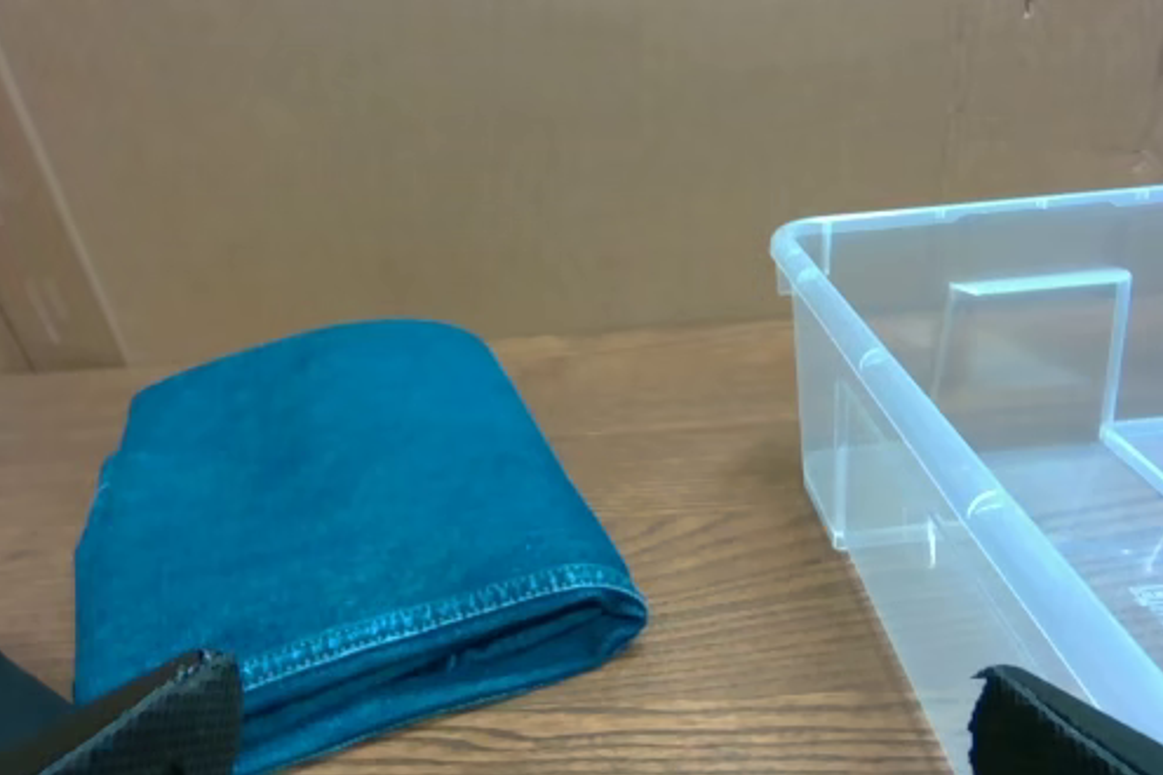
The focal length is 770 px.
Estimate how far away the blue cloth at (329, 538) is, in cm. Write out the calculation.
Physical size ≈ 20.9 cm
Edge pixels: (78, 619), (559, 465)
Apparent size = √((559 − 78)² + (619 − 465)²) = 505 px
Depth = focal length × physical size ÷ apparent size = 770 × 20.9 ÷ 505 = 31.9 cm
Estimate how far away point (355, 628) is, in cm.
28.7
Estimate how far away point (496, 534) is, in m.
0.32
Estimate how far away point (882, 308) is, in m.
0.39
